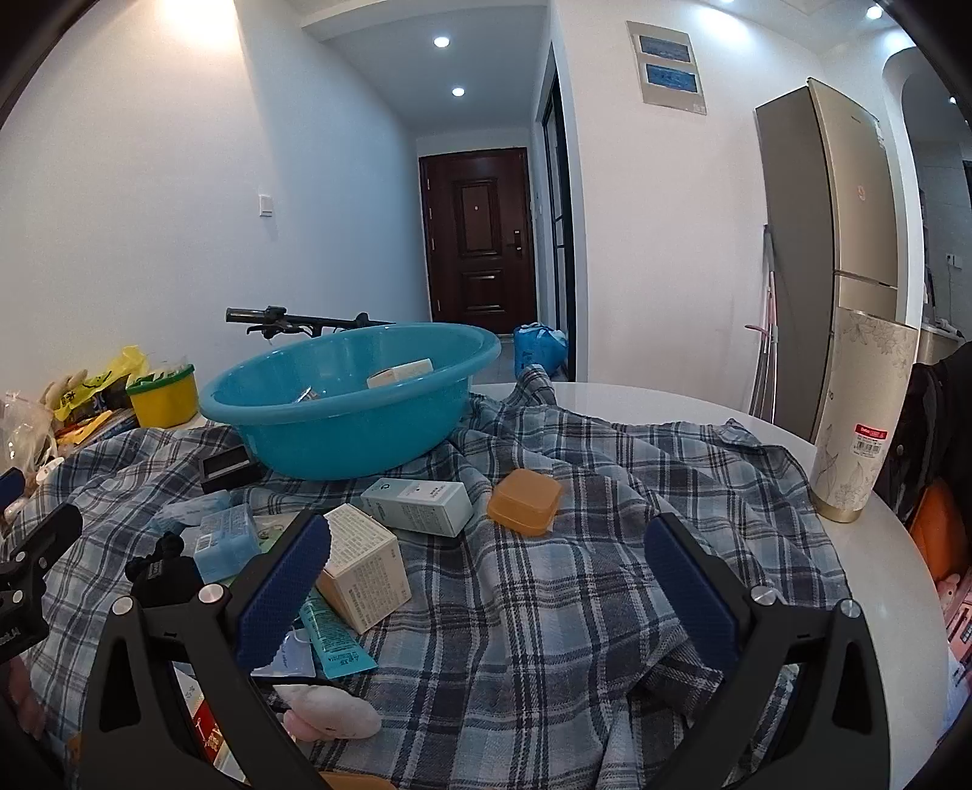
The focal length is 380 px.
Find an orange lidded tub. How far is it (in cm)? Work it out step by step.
Pixel: (526, 502)
Opposite edges: (493, 489), (556, 514)
Span in pixels = √((556 − 493)² + (514 − 489)²) = 68 px
True span ≈ 4.3 cm
Depth = focal length × true span / span in pixels = 380 × 4.3 / 68 = 24.0 cm
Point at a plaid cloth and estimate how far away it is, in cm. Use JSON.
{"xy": [547, 584], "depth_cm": 17.5}
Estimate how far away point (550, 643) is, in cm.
14.7
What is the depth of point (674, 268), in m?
1.367
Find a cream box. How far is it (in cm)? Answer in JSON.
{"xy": [365, 566], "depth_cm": 16.8}
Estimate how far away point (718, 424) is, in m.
0.377
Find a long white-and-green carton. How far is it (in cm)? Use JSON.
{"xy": [420, 506], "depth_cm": 23.4}
